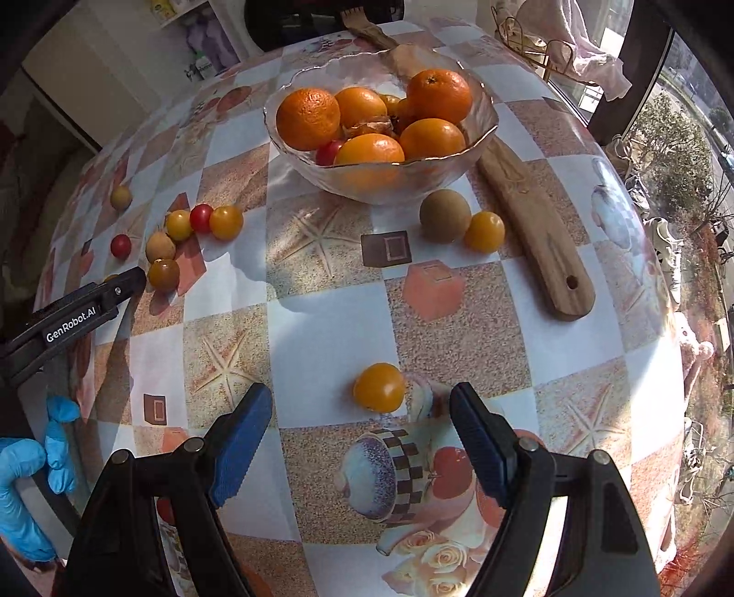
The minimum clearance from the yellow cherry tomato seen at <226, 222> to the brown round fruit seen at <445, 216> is 10.6 cm.
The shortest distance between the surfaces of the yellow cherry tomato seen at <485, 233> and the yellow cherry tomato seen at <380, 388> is 7.0 cm.
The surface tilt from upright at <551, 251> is 88 degrees.
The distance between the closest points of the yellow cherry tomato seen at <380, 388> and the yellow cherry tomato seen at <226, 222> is 11.3 cm.
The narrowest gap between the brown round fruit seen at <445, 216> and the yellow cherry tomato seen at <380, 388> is 6.2 cm.
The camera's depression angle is 71 degrees.
